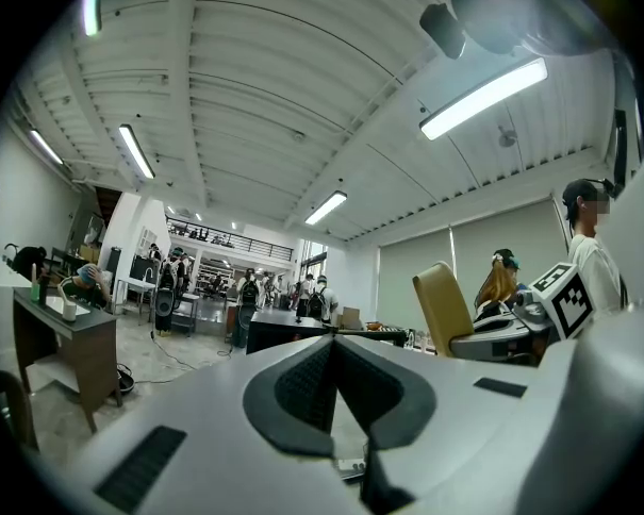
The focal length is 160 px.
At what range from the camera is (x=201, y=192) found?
2.567m

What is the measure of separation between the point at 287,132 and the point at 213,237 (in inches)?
159.53

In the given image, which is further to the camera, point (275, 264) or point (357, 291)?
point (275, 264)

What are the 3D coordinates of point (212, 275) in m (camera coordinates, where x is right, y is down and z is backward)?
(-3.441, 0.545, -4.536)

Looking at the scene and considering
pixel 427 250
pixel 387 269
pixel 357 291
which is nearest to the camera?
pixel 427 250

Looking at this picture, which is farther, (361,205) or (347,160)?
(361,205)

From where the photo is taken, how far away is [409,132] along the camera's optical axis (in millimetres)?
1280

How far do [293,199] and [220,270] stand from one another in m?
3.496

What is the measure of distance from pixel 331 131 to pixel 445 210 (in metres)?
2.162

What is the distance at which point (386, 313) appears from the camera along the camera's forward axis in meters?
3.183

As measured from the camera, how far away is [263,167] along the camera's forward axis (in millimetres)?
2113

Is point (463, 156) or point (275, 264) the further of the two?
point (275, 264)

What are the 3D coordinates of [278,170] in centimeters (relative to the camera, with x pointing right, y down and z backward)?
(-64.7, -126.9, -216.4)

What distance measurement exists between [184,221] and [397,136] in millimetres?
6014

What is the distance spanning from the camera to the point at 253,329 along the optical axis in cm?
57.9

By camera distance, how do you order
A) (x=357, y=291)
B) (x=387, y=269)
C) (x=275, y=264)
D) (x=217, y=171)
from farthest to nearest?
1. (x=275, y=264)
2. (x=357, y=291)
3. (x=387, y=269)
4. (x=217, y=171)

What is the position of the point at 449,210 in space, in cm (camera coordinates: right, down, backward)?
(208.8, -78.9, -215.1)

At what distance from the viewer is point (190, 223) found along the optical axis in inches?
172.82

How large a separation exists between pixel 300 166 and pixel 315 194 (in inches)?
24.24

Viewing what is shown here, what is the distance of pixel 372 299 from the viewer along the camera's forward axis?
11.170 ft

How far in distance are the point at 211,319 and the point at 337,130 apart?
12.837ft

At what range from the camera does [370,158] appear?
172.5 cm

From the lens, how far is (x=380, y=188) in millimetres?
2237
